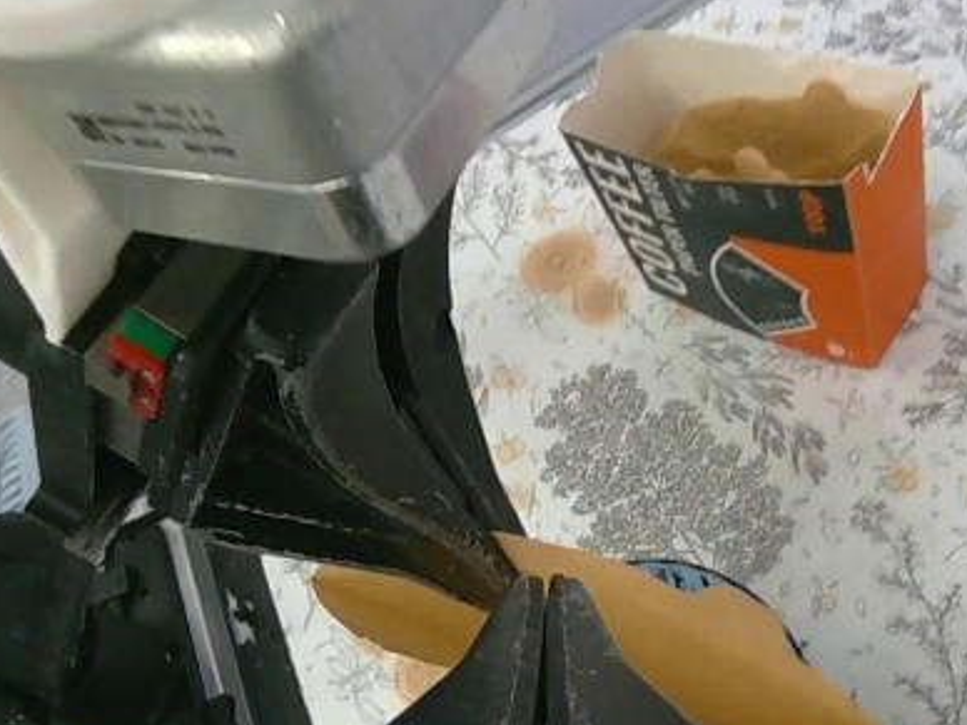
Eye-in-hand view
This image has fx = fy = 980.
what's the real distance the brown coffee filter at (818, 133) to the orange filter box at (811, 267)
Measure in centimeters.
5.5 centimeters
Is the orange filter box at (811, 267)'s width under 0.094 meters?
no
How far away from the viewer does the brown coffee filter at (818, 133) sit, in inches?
15.7 inches
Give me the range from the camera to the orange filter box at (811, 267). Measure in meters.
0.406 meters
